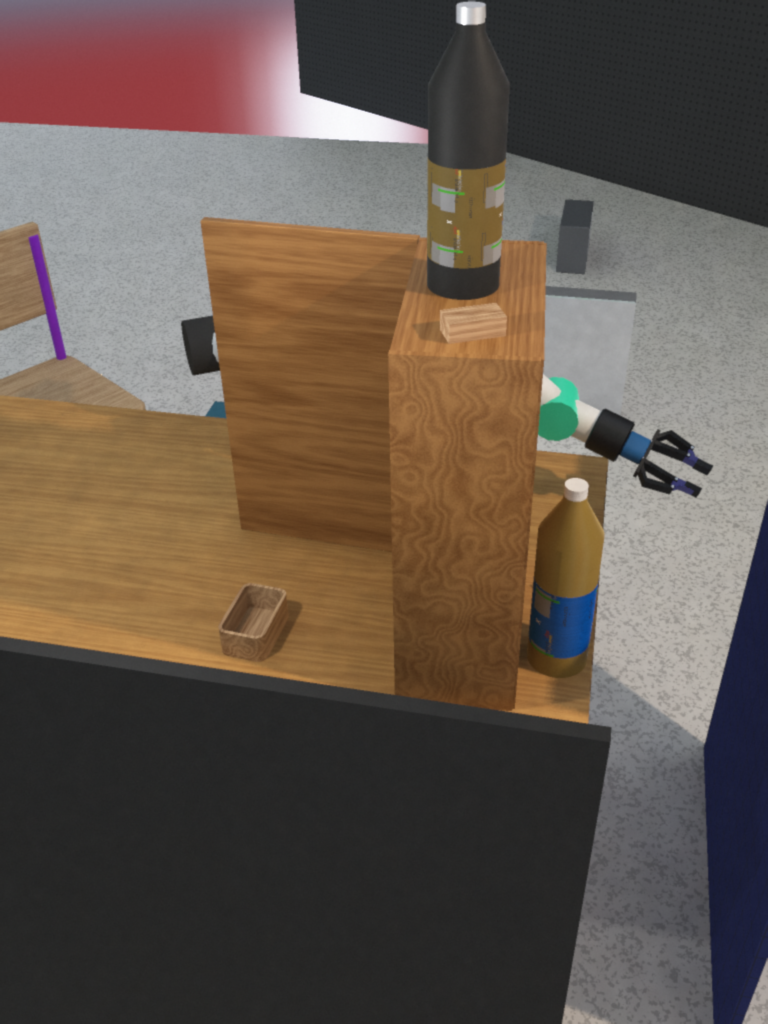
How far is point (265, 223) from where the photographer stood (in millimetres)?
1420

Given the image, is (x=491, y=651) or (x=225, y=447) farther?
(x=225, y=447)

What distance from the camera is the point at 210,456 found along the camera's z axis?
194.9 cm

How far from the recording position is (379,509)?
1.661 m

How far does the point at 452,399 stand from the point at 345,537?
615 mm

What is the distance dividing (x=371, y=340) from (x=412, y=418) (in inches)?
13.72

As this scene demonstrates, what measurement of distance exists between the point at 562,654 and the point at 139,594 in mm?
672

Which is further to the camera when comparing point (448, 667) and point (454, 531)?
point (448, 667)

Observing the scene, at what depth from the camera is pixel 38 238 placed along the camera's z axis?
270.0 cm

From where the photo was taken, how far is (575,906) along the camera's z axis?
121.2 cm

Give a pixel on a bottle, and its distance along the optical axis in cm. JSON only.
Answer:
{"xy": [565, 584], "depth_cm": 137.3}

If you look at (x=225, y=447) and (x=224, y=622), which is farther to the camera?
(x=225, y=447)

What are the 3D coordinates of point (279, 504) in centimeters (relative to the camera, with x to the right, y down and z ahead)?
(-17.4, -1.2, 171.0)

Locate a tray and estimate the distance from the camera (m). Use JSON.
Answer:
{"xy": [253, 622], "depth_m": 1.581}

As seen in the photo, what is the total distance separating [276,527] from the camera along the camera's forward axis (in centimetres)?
174.3

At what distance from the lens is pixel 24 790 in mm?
1316

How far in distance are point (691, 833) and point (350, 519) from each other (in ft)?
3.532

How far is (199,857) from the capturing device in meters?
1.323

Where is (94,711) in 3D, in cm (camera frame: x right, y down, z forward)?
(-33.3, 22.9, 118.4)
